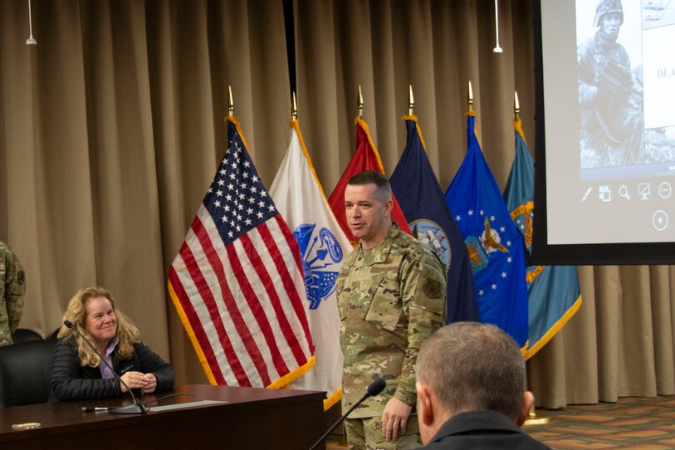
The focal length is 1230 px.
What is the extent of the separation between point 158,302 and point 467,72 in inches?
114

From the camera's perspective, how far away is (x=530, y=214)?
27.8 ft

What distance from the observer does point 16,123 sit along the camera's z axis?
265 inches

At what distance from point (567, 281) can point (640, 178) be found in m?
4.35

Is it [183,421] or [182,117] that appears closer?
[183,421]

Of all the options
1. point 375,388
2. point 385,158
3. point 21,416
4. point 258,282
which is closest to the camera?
point 375,388

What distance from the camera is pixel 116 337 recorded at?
16.5ft

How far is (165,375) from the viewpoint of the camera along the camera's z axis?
200 inches

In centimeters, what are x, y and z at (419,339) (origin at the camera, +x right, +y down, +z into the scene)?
(29, 40, 435)

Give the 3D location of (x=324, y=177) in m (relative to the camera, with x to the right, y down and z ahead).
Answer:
(-0.09, -0.30, 7.89)

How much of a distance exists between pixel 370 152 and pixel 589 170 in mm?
3622

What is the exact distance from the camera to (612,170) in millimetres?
4043

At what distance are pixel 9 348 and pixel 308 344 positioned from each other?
211 cm

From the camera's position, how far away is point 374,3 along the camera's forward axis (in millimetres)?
8342

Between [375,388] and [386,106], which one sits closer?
[375,388]

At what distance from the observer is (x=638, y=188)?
395cm

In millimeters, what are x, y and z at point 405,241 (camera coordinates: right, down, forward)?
(249, 61, 4594)

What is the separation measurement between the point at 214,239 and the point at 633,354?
150 inches

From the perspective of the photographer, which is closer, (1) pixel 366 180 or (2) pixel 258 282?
(1) pixel 366 180

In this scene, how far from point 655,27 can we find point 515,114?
4.72 metres

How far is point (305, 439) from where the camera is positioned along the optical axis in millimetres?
4889

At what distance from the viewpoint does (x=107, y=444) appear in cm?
433

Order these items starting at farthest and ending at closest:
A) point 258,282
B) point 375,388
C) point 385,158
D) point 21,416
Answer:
point 385,158 > point 258,282 > point 21,416 > point 375,388
